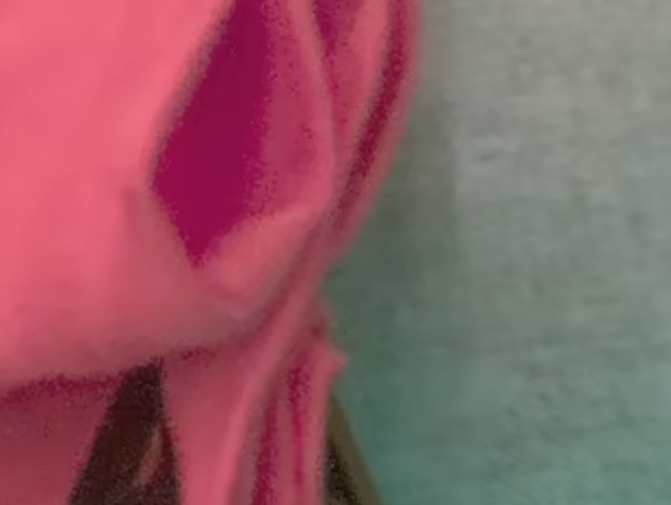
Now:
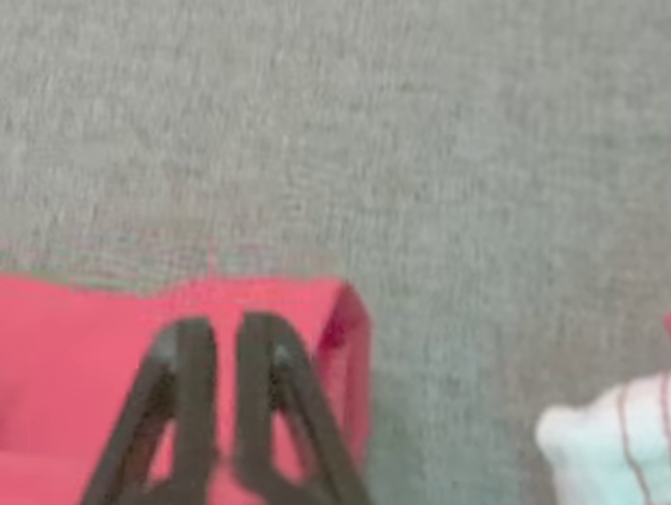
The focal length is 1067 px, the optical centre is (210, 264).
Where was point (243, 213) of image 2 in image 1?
out of view
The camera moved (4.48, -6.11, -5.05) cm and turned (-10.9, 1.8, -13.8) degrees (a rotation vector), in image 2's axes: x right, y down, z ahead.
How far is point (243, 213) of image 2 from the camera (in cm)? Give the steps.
In image 1: out of view, so can't triangulate
Depth by eye: about 18.1 cm
